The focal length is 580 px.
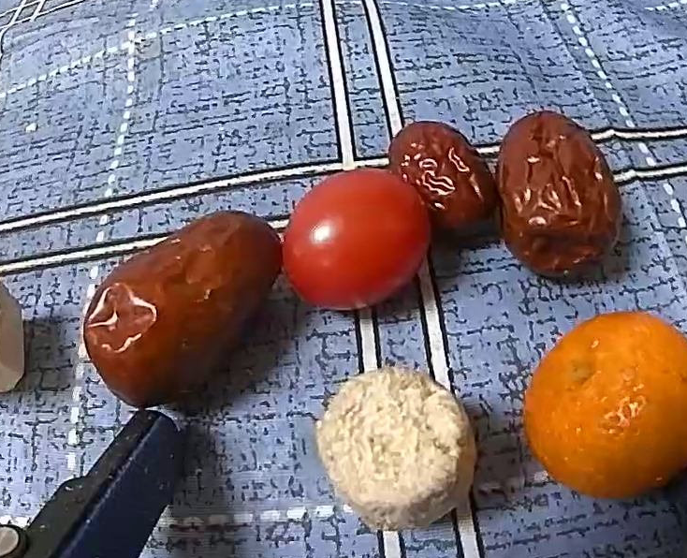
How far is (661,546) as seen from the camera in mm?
93

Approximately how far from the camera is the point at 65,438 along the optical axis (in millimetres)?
122

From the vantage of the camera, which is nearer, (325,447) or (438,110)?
(325,447)

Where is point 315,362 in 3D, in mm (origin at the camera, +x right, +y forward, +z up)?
(-6, 125, -18)

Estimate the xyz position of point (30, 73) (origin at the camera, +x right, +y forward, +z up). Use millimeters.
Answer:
(-126, 192, 77)

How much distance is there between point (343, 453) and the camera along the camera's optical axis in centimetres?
8.6

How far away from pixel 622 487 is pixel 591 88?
12.4 cm

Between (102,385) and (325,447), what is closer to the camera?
(325,447)

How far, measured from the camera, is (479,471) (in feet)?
0.35

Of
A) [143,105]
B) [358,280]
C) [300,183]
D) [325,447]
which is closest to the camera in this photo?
[325,447]

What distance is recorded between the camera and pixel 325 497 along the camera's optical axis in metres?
0.11

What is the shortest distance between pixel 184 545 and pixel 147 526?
1.3 centimetres

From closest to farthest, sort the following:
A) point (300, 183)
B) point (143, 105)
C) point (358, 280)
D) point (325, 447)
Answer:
1. point (325, 447)
2. point (358, 280)
3. point (300, 183)
4. point (143, 105)

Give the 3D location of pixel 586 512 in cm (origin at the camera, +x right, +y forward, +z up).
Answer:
(4.6, 10.0, -4.7)

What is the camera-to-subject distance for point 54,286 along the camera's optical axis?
0.473 feet

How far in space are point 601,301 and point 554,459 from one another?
46mm

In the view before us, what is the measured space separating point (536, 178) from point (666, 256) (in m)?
0.04

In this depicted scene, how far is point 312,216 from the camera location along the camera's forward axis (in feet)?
0.38

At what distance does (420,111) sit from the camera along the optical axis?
0.524ft

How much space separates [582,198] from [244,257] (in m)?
0.07

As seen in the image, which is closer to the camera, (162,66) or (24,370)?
(24,370)

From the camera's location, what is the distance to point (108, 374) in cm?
10.7
